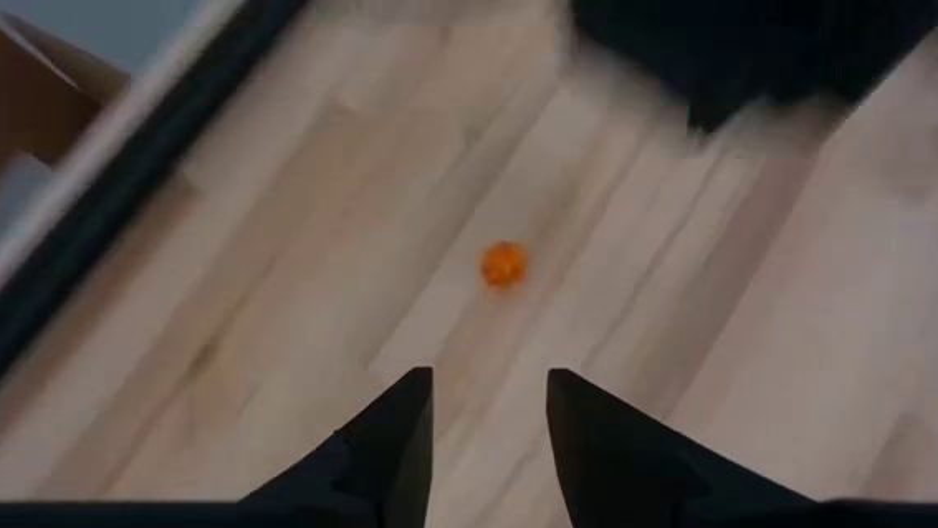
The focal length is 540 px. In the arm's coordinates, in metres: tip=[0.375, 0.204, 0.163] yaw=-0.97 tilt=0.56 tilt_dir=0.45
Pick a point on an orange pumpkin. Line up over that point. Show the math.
Orange pumpkin: at (505, 259)
Spot straight below the gripper: (444, 407)
Error right in the picture ≈ 0.028 m
Error up in the picture ≈ 0.071 m
Picture right, in the arm's axes = (cos(yaw), sin(yaw)) = (cos(-0.97), sin(-0.97)) = (0.565, -0.825)
Picture up, in the arm's axes = (-sin(yaw), cos(yaw)) = (0.825, 0.565)
Move = error right × picture right + error up × picture up = 0.028 × (0.565, -0.825) + 0.071 × (0.825, 0.565) = (0.074, 0.017) m
Goal = tip + move = (0.375, 0.204) + (0.074, 0.017) = (0.449, 0.221) m
Distance to move = √(0.074² + 0.017²) = 0.076 m
Lined up before the move (within 0.02 m)? 0.076 ≥ 0.02, so no
